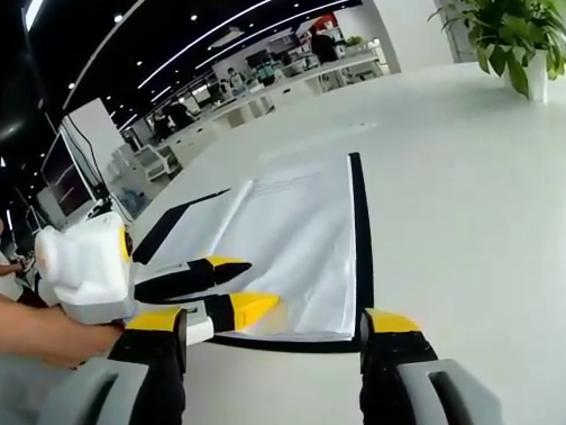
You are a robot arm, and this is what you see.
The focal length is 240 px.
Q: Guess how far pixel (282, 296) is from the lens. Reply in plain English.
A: Looks like 0.20 m.
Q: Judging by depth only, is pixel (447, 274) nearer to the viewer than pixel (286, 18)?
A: yes
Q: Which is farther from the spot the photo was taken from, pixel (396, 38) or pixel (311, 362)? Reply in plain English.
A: Pixel (396, 38).
